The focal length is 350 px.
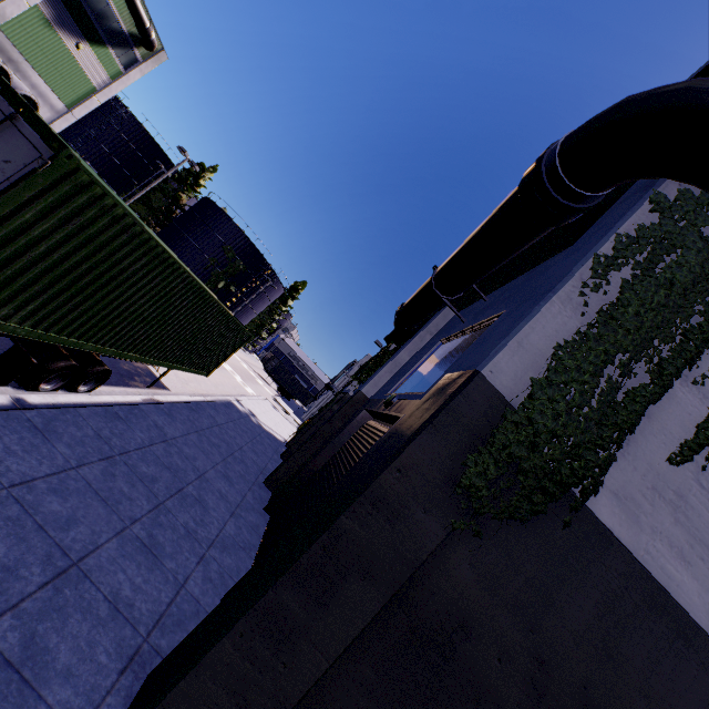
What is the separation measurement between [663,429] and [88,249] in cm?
803

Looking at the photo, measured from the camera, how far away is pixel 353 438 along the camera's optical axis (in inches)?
429

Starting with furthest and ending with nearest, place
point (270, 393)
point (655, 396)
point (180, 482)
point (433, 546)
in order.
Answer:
point (270, 393) > point (180, 482) > point (655, 396) > point (433, 546)

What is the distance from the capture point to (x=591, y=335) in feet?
13.0

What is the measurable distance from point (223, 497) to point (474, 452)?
25.1ft

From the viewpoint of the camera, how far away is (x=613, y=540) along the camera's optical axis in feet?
14.2

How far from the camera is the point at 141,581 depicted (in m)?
4.92

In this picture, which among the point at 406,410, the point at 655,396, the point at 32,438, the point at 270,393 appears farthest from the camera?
the point at 270,393

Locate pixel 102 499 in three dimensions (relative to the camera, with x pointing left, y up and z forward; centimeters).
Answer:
(394, -226, 554)

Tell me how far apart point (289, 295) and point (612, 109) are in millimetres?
67468

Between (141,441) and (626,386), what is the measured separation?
9.07 m

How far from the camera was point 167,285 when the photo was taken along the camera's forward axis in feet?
23.1

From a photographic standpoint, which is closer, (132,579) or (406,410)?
(132,579)

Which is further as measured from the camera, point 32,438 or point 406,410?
point 406,410

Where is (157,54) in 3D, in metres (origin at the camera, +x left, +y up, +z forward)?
(17.74, 27.04, 31.98)

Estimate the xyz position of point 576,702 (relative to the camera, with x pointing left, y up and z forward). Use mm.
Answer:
(-2531, -3970, 4039)

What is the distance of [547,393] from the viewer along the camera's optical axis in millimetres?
3707

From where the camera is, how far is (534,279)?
8.08 meters

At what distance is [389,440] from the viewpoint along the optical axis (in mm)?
4238

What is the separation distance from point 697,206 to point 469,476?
445cm

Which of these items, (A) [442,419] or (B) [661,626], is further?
(B) [661,626]

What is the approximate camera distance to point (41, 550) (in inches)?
161

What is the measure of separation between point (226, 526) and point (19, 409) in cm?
465
